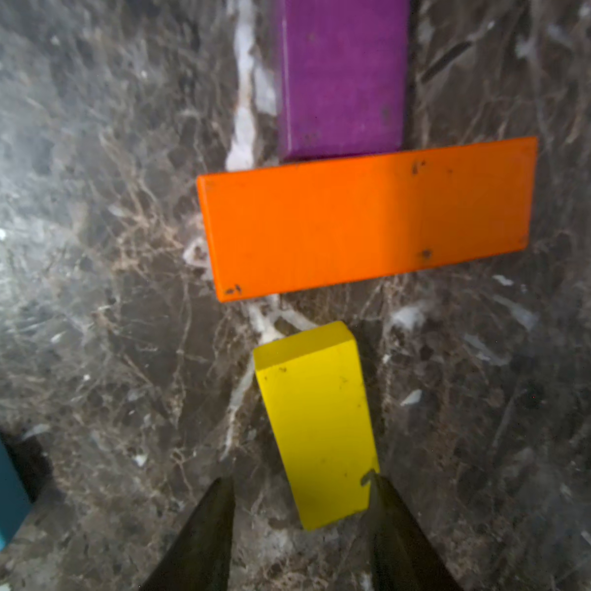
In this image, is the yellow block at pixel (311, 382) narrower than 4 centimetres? yes
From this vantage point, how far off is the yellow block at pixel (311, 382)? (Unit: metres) 0.095
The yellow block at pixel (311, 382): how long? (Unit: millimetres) 61
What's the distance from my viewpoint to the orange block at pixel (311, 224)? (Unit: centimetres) 8.2
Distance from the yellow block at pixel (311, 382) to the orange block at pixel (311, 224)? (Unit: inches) 1.6
